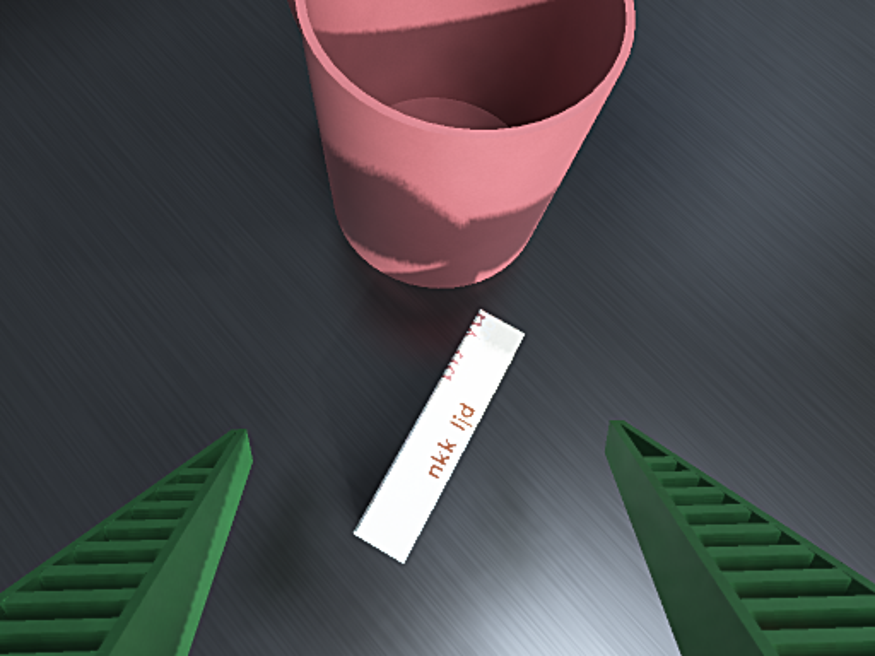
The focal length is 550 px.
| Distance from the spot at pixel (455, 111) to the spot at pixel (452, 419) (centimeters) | 14.2 |
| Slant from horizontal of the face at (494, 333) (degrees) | 0 |
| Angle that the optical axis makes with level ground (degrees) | 72 |
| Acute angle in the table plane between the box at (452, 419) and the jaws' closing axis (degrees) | 59 |
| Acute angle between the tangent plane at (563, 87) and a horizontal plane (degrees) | 90 |
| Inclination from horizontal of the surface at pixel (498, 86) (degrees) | 90 |
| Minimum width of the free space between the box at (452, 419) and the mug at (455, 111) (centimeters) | 2.4 |
